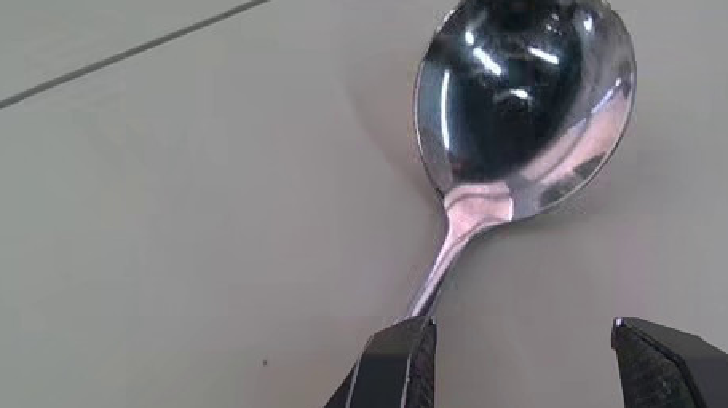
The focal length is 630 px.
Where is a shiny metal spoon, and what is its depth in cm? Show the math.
Position in the image: (526, 74)
Edges: (418, 142), (614, 150)
Size in pixels = sqrt((614 - 418)^2 + (150 - 142)^2) = 196 px
True size: about 3.9 cm
Distance = focal length * true size / size in pixels = 630 * 3.9 / 196 = 12.5 cm
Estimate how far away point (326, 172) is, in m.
0.138
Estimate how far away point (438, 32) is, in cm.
12.6
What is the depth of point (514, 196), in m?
0.124
